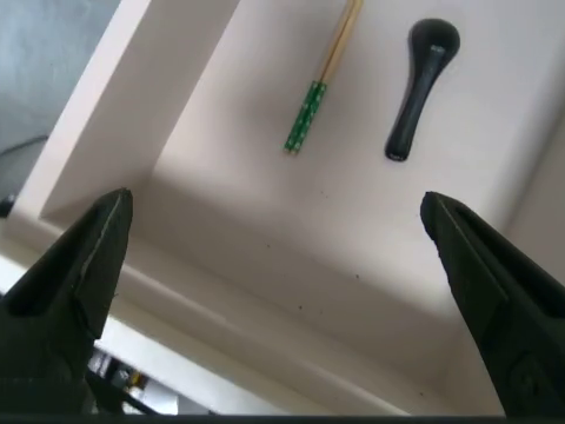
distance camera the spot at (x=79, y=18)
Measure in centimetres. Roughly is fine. 81
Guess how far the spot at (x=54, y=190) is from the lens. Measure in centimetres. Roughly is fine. 24
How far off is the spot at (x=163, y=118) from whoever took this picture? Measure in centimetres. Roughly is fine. 34
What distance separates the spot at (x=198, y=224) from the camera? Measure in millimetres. 361
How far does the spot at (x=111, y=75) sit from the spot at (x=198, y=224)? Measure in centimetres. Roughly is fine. 16
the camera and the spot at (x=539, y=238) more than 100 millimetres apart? yep
